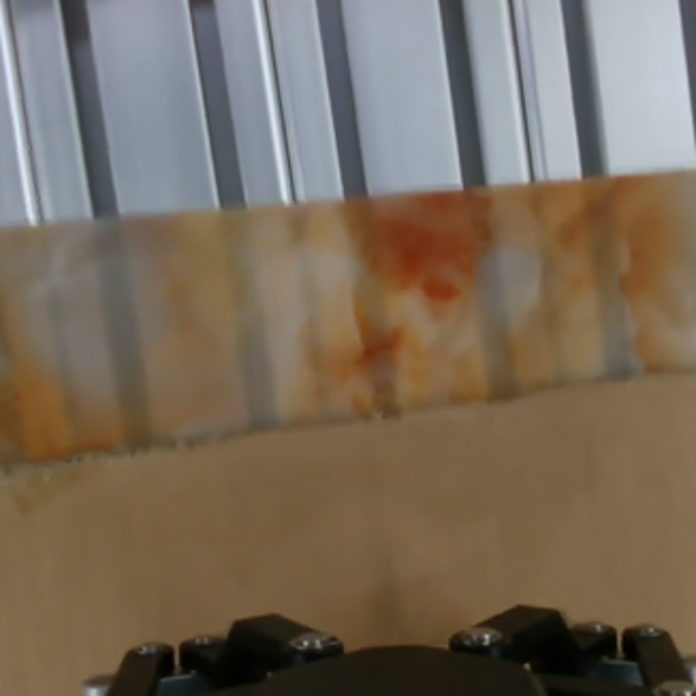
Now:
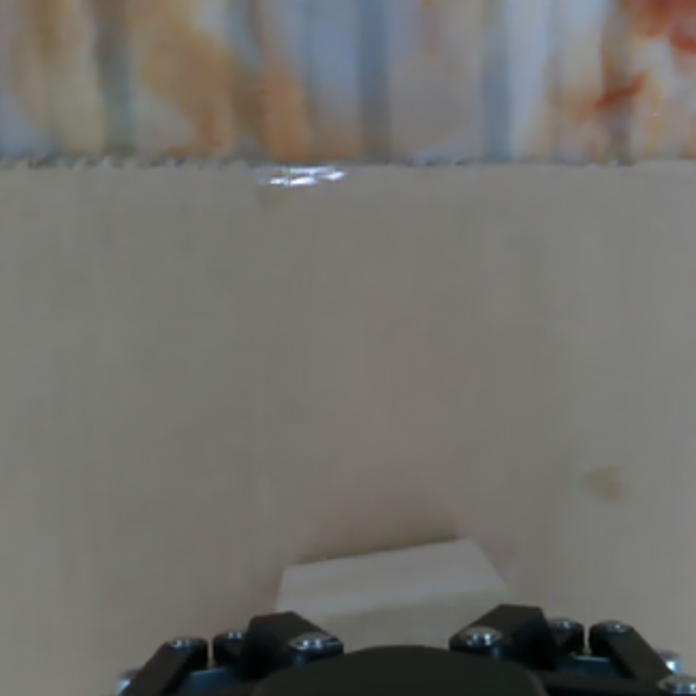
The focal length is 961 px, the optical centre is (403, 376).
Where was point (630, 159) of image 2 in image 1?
[397, 409]
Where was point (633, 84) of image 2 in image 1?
[391, 337]
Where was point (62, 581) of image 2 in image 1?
out of view
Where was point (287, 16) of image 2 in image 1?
[33, 319]
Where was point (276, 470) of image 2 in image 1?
out of view
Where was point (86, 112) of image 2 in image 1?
out of view
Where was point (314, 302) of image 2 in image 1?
[89, 598]
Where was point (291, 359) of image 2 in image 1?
[71, 659]
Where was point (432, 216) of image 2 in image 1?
[200, 497]
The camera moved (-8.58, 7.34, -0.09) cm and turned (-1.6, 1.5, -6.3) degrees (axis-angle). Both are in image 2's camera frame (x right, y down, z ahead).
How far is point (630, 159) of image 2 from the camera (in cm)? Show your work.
Match in image 1: (397, 409)
Lens distortion: small
Without the rotation = (397, 409) rotated by (1.6, -1.5, 6.3) degrees = (370, 380)
Parallax in x = 370 − 630 = -260 px
Pixels from centre = 370 − 403 = -33 px
Depth = (focal length × move right − pixels from centre × move ahead) ÷ parallax = (961 × (-8.58) − (-33) × (-0.09)) ÷ (-260) = (-8245.38 − 2.97) ÷ (-260) = -8248.35 ÷ (-260) = 31.7 cm
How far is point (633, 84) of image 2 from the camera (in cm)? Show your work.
Match in image 1: (391, 337)
Lens distortion: small
Without the rotation = (391, 337) rotated by (1.6, -1.5, 6.3) degrees = (372, 308)
Parallax in x = 372 − 633 = -261 px
Pixels from centre = 372 − 403 = -31 px
Depth = (focal length × move right − pixels from centre × move ahead) ÷ parallax = (961 × (-8.58) − (-31) × (-0.09)) ÷ (-261) = (-8245.38 − 2.79) ÷ (-261) = -8248.17 ÷ (-261) = 31.6 cm
